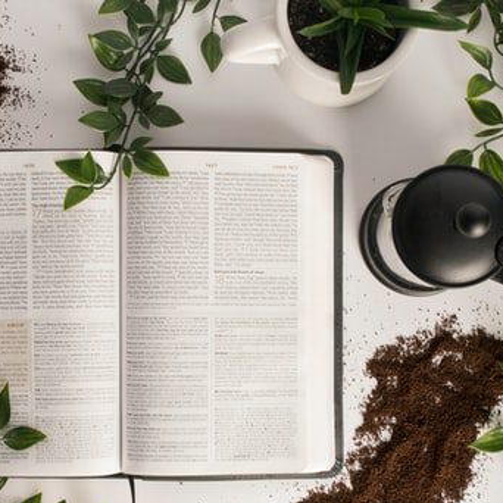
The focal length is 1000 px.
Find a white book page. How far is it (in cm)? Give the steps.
Pixel: (230, 316)
Endpoints: (224, 472), (236, 155)
Size in the image = √((236 - 224)² + (472 - 155)²) = 317 px
Actual size ≈ 22.9 cm
Distance from the camera = focal length · actual size / size in the image = 1000 · 22.9 / 317 = 72.2 cm
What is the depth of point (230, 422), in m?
0.727
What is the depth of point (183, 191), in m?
0.711
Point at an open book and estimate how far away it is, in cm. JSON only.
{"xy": [118, 309], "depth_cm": 71.4}
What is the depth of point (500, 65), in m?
0.749
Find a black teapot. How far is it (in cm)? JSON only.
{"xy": [449, 236], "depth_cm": 64.1}
